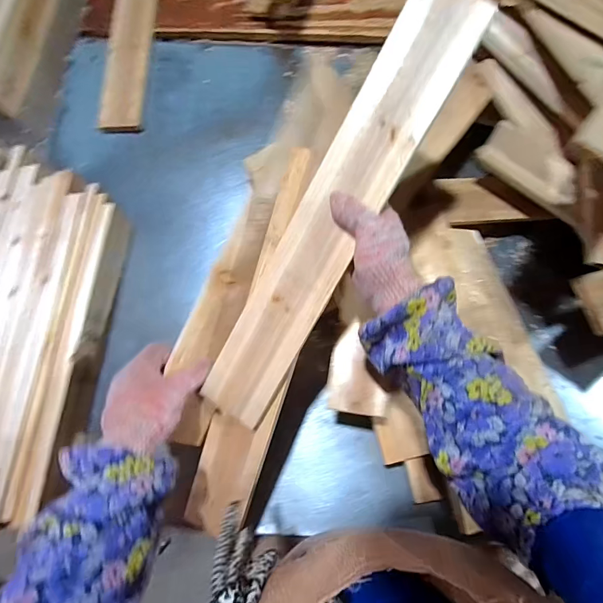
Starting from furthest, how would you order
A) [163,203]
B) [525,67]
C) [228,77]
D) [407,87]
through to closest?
[228,77]
[163,203]
[525,67]
[407,87]

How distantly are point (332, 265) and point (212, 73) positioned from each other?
0.592m

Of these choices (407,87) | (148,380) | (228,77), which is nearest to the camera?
(407,87)

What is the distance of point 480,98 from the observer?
56.8 cm

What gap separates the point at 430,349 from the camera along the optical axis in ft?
1.083

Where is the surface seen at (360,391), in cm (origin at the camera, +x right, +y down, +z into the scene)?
(7.9, 11.9, 48.2)

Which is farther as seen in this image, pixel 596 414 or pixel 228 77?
pixel 228 77

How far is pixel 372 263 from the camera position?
0.352m

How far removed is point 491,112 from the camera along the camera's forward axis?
58.8 centimetres

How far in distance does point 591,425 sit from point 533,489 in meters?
0.411

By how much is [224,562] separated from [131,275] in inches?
19.51

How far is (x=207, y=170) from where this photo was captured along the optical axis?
2.275 feet

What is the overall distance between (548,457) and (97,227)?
26.06 inches

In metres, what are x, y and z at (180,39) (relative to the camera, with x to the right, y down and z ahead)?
(-0.245, -0.534, 0.757)

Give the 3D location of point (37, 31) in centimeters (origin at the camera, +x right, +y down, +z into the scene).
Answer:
(-56.6, -58.1, 81.2)

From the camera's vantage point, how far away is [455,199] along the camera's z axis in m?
0.592

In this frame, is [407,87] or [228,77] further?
[228,77]

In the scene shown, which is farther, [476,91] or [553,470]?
[476,91]

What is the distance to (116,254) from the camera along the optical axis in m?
0.630

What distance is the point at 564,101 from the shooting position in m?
0.531

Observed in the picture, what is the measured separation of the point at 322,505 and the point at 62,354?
451 millimetres

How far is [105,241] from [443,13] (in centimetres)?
55.3

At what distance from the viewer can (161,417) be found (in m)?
0.392
